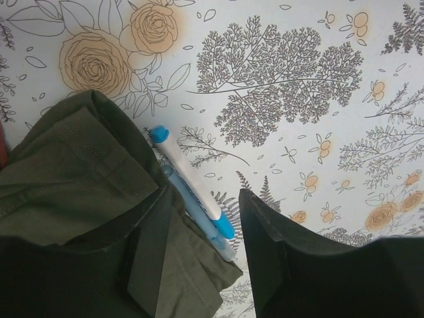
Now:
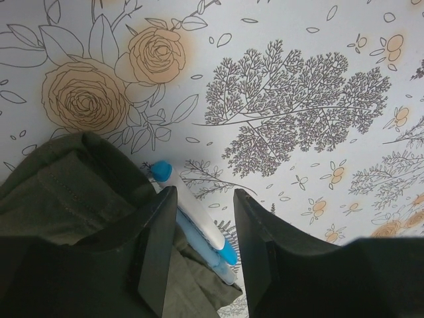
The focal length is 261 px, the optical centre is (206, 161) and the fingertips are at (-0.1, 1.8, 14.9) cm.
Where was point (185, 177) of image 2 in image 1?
[181, 144]
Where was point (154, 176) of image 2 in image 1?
[154, 139]
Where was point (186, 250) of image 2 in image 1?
[185, 219]
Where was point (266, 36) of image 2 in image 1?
[245, 12]
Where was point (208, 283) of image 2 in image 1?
[208, 260]
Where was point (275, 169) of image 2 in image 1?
[265, 140]
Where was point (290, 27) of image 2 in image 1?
[265, 4]
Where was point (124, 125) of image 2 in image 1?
[127, 90]
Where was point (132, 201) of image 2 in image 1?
[135, 156]
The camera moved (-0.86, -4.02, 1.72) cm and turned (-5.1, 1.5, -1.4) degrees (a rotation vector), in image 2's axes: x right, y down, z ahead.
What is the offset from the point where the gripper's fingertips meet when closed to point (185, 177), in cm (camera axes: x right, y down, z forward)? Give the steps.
In image 1: (181, 144)
Lens distortion: small
With the camera's turn undone = (181, 144) rotated by (5.1, -1.5, 1.4) degrees = (175, 120)
Parallax in y = 120 - 177 = -57 px
Pixels from centre = 120 - 161 = -41 px
Depth = (focal length × move down - pixels from centre × move ahead) / parallax = (261 × (-4.02) - (-41) × 1.72) / (-57) = (-1049.22 - (-70.52)) / (-57) = -978.7 / (-57) = 17.2 cm
Right of the camera = (x - centre x) × depth / focal length = (185 - 206) × 17.2 / 261 = -1.4 cm
Down from the camera = (y - centre y) × depth / focal length = (177 - 161) × 17.2 / 261 = 1.1 cm
Offset = (right, down, depth) - fingertips = (-1.4, 1.1, 17.2) - (-0.1, 1.8, 14.9) = (-1.3, -0.7, 2.3) cm
Between the fingers? no
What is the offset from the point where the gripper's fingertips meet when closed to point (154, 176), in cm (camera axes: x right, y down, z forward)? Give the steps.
In image 1: (154, 139)
Lens distortion: small
With the camera's turn undone = (154, 139) rotated by (5.1, -1.5, 1.4) degrees = (147, 114)
Parallax in y = 114 - 176 = -62 px
Pixels from centre = 114 - 161 = -47 px
Depth = (focal length × move down - pixels from centre × move ahead) / parallax = (261 × (-4.02) - (-47) × 1.72) / (-62) = (-1049.22 - (-80.84)) / (-62) = -968.38 / (-62) = 15.6 cm
Right of the camera = (x - centre x) × depth / focal length = (154 - 206) × 15.6 / 261 = -3.1 cm
Down from the camera = (y - centre y) × depth / focal length = (176 - 161) × 15.6 / 261 = 0.9 cm
Offset = (right, down, depth) - fingertips = (-3.1, 0.9, 15.6) - (-0.1, 1.8, 14.9) = (-3.0, -0.9, 0.7) cm
Between the fingers? maybe
